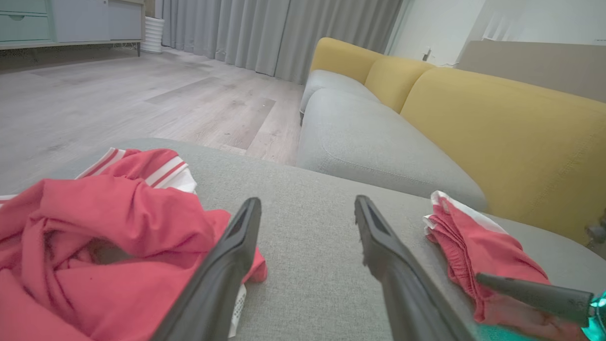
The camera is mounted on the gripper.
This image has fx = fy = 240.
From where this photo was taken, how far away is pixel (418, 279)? Somewhere near 63 mm.
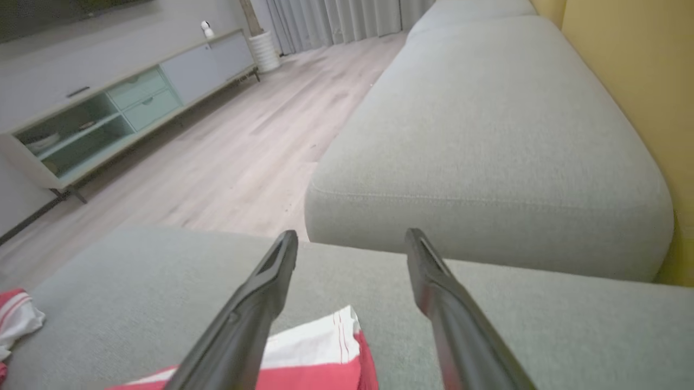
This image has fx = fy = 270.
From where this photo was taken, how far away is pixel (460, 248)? Somewhere near 399 mm.
